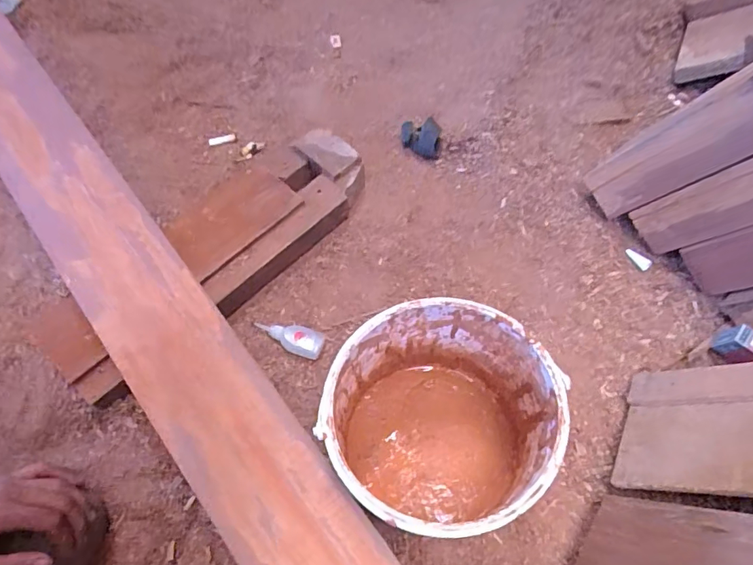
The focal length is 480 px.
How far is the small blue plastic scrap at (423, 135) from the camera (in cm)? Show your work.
Opposite edges: (430, 116), (430, 160)
True span ≈ 6.1 cm
Span in pixels = 160 - 116 = 44 px
Depth = focal length × true span / span in pixels = 480 × 6.1 / 44 = 66.5 cm
